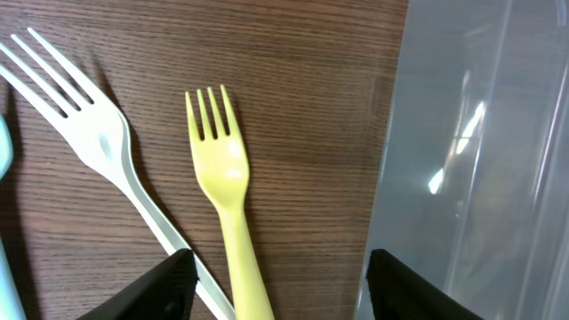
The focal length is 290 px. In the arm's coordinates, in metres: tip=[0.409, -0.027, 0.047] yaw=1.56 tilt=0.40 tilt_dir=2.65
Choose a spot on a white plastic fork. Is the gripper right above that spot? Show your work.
White plastic fork: pixel (93, 128)
Spot straight below the gripper: (262, 212)
Error right in the image ≈ -0.077 m
Error up in the image ≈ 0.044 m
Image right, in the arm's axes = (cos(yaw), sin(yaw)) = (cos(1.56), sin(1.56)) = (0.011, 1.000)
Image up, in the arm's axes = (-sin(yaw), cos(yaw)) = (-1.000, 0.011)
Move = error right × image right + error up × image up = -0.077 × (0.011, 1.000) + 0.044 × (-1.000, 0.011) = (-0.045, -0.077) m
New position = tip + move = (0.409, -0.027) + (-0.045, -0.077) = (0.364, -0.104) m
Length of the move = √((-0.045)² + (-0.077)²) = 0.089 m
Lined up (within 0.02 m)? 0.089 ≥ 0.02, so no
